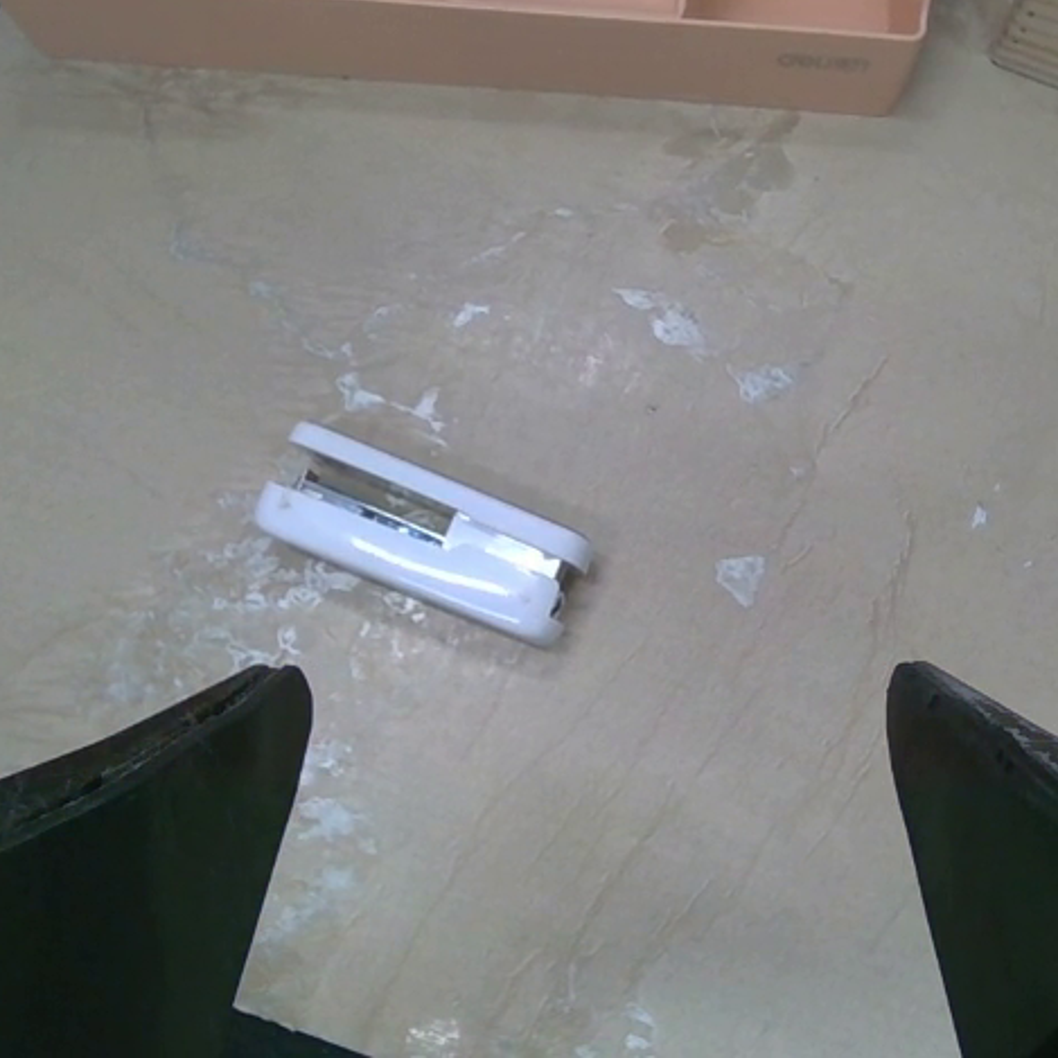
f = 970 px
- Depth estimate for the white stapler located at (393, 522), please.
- It's roughly 30.2 cm from the lens.
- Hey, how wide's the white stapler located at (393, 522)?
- 3.7 cm, roughly.
